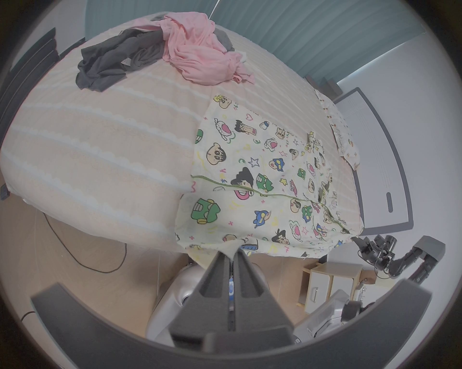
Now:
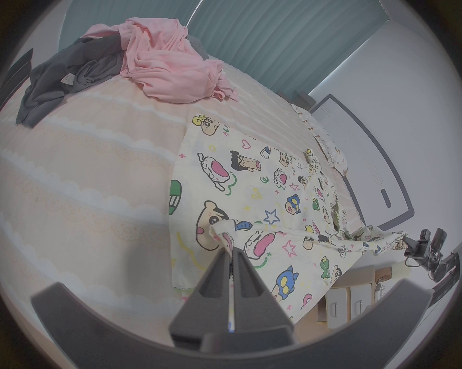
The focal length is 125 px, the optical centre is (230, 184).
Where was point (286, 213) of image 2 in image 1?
[267, 166]
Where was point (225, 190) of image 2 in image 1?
[227, 140]
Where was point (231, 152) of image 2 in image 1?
[236, 120]
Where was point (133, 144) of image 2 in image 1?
[178, 109]
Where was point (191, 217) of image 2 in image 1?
[205, 147]
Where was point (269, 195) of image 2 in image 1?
[256, 150]
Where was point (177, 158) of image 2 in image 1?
[202, 119]
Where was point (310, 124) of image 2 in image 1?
[329, 112]
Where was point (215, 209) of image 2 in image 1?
[219, 148]
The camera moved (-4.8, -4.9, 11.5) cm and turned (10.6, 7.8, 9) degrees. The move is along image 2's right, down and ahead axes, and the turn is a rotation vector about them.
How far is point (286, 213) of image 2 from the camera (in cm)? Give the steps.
In image 1: (267, 166)
Lens distortion: small
With the camera's turn undone = (267, 166) rotated by (-10.6, -7.8, -9) degrees = (247, 185)
Disparity in x = 247 − 286 = -39 px
Pixels from centre = 247 − 230 = 17 px
Depth = (focal length × move right − pixels from centre × move ahead) ÷ disparity = (125 × (-4.8) − 17 × 11.5) ÷ (-39) = (-600 − 195.5) ÷ (-39) = -795.5 ÷ (-39) = 20.4 cm
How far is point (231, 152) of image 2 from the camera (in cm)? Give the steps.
In image 1: (236, 120)
Lens distortion: small
With the camera's turn undone = (236, 120) rotated by (-10.6, -7.8, -9) degrees = (211, 148)
Disparity in x = 211 − 231 = -20 px
Pixels from centre = 211 − 230 = -19 px
Depth = (focal length × move right − pixels from centre × move ahead) ÷ disparity = (125 × (-4.8) − (-19) × 11.5) ÷ (-20) = (-600 − (-218.5)) ÷ (-20) = -381.5 ÷ (-20) = 19.1 cm
